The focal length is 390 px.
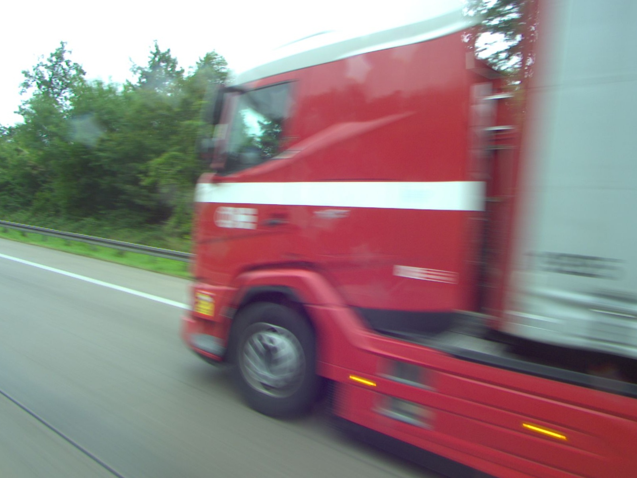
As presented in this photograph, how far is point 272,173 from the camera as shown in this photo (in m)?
3.62

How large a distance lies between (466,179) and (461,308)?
85cm

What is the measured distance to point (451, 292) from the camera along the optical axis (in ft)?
8.81

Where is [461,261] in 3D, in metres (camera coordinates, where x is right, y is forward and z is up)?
(0.98, 2.65, -0.15)

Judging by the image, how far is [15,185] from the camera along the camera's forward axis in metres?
30.8

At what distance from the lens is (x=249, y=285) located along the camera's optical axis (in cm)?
368

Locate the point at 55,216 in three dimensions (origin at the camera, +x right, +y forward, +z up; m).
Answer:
(-18.52, 28.45, 1.54)

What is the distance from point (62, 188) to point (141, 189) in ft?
22.3

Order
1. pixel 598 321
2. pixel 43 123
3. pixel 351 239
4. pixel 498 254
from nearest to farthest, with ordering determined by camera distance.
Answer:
pixel 598 321
pixel 498 254
pixel 351 239
pixel 43 123

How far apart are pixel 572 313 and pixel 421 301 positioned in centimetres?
94

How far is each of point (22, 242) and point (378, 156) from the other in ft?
67.4

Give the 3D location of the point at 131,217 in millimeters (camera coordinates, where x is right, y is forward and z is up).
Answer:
(-11219, 24062, 1223)

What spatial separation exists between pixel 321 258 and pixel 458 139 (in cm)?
136

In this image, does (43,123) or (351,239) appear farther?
(43,123)

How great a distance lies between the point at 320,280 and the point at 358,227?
1.82 ft

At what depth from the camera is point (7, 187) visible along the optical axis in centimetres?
3282

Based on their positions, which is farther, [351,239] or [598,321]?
[351,239]

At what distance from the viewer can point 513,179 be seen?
2.50m

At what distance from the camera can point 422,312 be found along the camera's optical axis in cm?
275

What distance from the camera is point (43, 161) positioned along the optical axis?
87.4ft

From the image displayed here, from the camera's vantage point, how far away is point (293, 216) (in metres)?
3.42

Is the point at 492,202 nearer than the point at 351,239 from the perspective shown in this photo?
Yes

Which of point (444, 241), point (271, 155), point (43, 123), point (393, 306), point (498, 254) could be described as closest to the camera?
point (498, 254)
